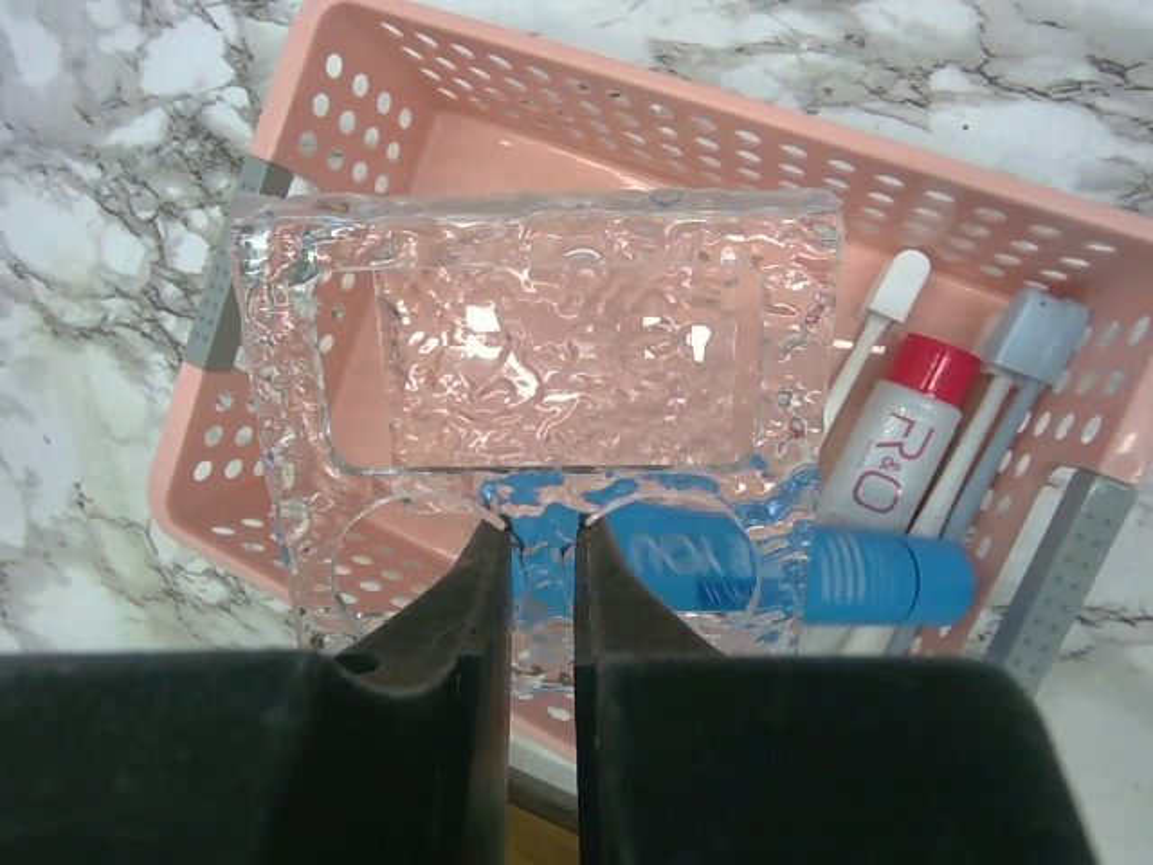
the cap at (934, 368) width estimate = 2 centimeters
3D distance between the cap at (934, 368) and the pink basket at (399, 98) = 23 centimeters
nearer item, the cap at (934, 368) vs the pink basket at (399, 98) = the cap
